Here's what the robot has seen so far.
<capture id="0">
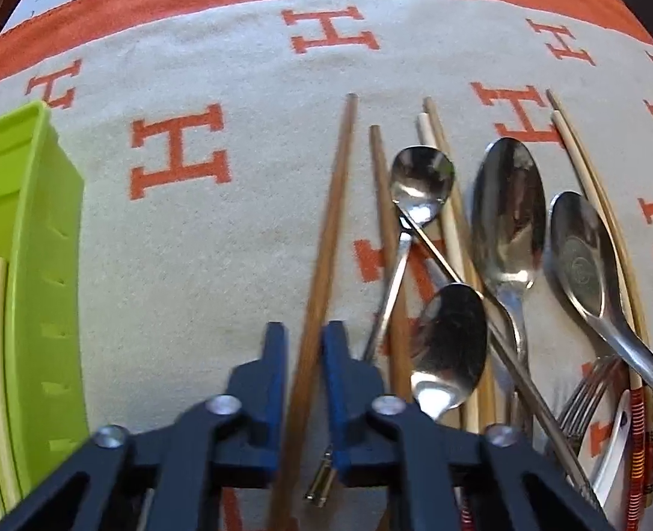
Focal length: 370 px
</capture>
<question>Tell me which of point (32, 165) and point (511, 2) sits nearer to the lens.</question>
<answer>point (32, 165)</answer>
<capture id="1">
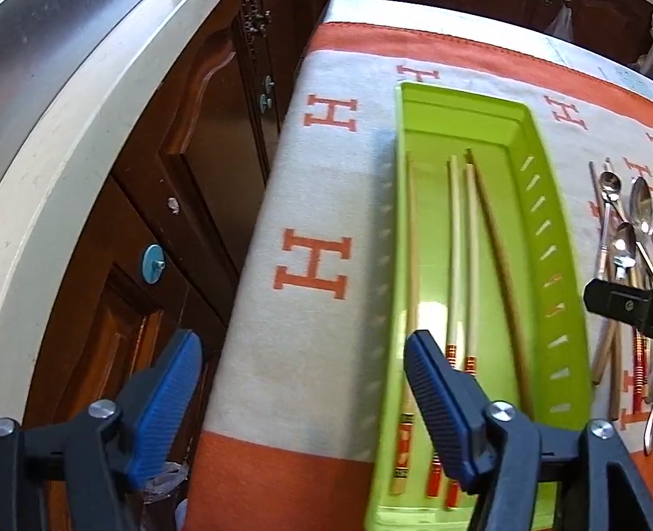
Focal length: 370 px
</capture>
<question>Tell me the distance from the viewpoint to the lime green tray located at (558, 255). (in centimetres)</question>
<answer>20.8</answer>
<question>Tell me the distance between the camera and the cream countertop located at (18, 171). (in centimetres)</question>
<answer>16.0</answer>
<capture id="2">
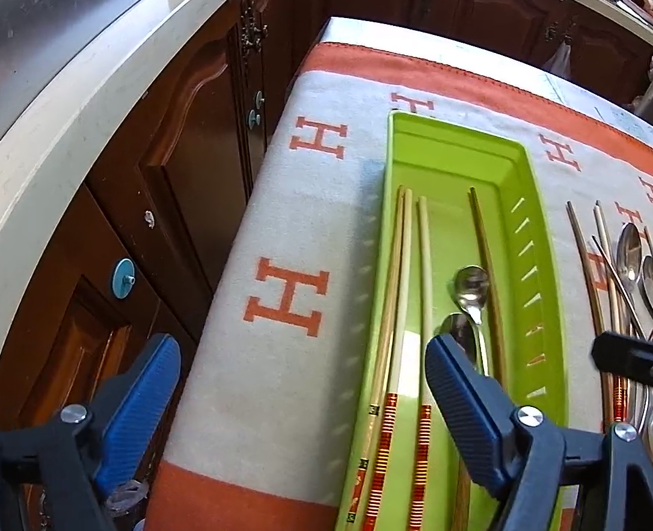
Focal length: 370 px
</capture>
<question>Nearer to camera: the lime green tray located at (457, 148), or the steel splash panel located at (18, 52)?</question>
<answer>steel splash panel</answer>
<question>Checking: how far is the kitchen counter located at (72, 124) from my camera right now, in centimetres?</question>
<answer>16.4</answer>
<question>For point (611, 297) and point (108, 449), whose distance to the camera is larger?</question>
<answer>point (611, 297)</answer>
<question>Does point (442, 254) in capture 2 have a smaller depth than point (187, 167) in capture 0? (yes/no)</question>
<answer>no</answer>
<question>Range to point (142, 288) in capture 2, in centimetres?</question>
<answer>33.9</answer>
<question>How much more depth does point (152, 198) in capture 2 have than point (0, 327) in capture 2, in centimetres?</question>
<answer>20.0</answer>
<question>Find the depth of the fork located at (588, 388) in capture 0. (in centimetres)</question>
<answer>12.8</answer>
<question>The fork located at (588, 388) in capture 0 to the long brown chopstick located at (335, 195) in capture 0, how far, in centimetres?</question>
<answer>14.3</answer>
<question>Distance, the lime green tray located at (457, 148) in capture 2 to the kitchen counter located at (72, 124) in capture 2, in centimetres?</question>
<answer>27.6</answer>
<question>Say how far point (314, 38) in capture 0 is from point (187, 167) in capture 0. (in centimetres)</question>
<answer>10.1</answer>
